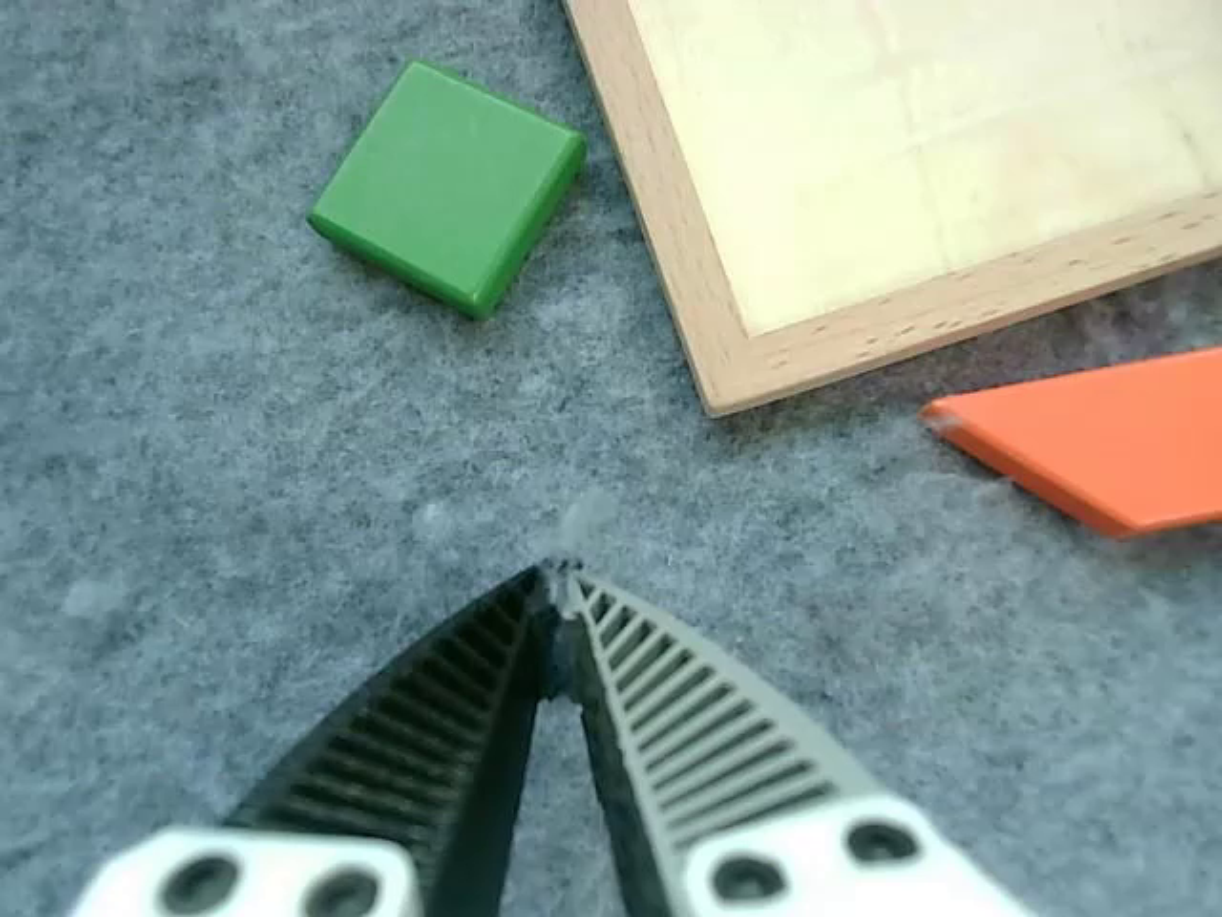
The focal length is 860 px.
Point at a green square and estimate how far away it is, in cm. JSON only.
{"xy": [449, 186], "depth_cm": 14.4}
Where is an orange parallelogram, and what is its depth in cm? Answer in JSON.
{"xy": [1108, 440], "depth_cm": 12.8}
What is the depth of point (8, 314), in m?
0.158
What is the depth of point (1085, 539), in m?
0.134
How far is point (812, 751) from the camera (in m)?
0.087
